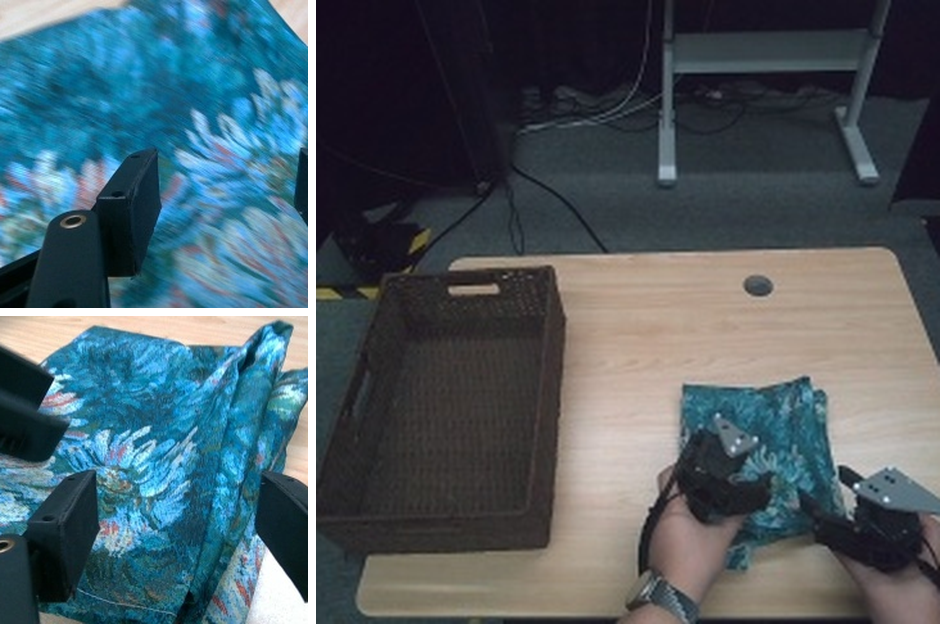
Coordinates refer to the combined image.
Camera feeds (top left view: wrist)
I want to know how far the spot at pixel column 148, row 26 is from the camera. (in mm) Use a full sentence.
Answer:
The distance from the camera to the spot at pixel column 148, row 26 is 173 millimeters.
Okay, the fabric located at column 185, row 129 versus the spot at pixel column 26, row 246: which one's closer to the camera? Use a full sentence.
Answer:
Measured from the camera, the closer of the fabric located at column 185, row 129 and the spot at pixel column 26, row 246 is the spot at pixel column 26, row 246.
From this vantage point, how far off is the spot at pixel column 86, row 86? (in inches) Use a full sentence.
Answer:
The estimated depth of the spot at pixel column 86, row 86 from the camera is 6.5 inches.
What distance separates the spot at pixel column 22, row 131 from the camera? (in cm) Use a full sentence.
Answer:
Looking through the camera, the spot at pixel column 22, row 131 is about 16.2 centimeters away.
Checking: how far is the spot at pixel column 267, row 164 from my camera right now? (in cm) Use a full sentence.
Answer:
In this image, the depth of the spot at pixel column 267, row 164 is roughly 15.0 centimeters.
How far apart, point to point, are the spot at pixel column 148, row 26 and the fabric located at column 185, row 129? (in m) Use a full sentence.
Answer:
From the spot at pixel column 148, row 26 to the fabric located at column 185, row 129 it is 0.068 meters.
